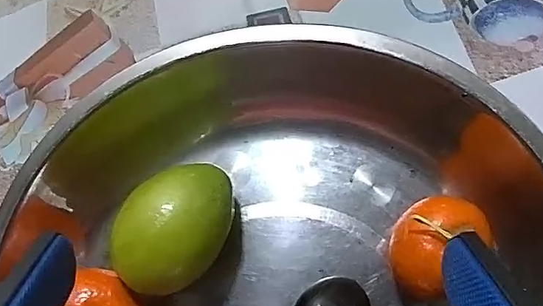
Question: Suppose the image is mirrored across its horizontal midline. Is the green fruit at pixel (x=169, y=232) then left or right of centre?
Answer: left

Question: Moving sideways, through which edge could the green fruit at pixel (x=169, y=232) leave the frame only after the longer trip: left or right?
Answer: right

